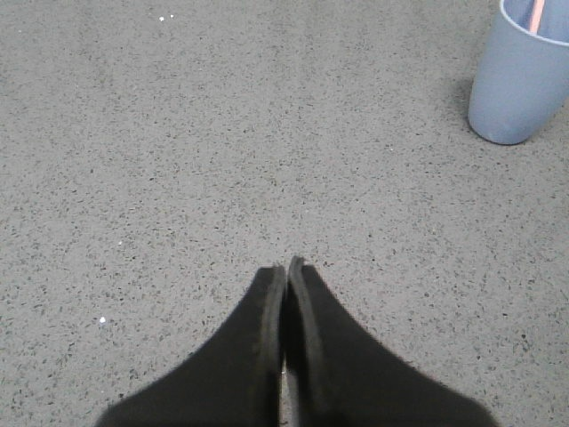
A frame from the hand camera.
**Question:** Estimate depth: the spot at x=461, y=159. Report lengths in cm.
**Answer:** 36.2

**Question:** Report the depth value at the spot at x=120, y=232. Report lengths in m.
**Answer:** 0.312

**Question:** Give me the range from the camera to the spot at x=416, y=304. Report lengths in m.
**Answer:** 0.283

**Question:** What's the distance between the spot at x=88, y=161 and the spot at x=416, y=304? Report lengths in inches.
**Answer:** 10.7

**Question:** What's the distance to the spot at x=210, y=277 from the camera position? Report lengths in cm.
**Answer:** 29.2

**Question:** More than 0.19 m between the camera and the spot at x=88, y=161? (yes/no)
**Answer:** Yes

